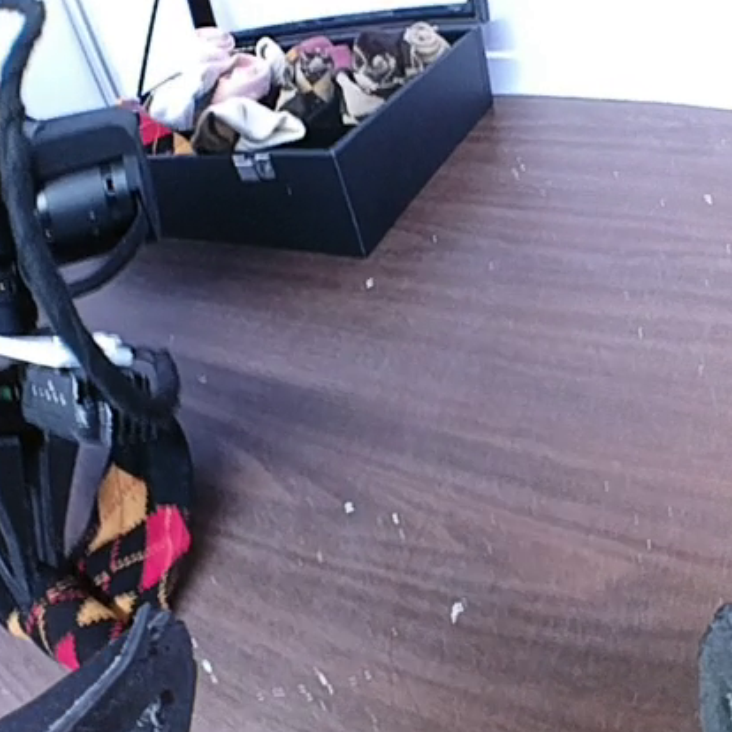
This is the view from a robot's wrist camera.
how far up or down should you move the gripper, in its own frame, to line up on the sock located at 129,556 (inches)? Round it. down: 4 inches
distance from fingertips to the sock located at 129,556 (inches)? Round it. approx. 8 inches
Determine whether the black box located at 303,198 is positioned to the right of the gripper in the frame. no
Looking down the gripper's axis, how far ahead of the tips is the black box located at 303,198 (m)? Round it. approx. 0.30 metres
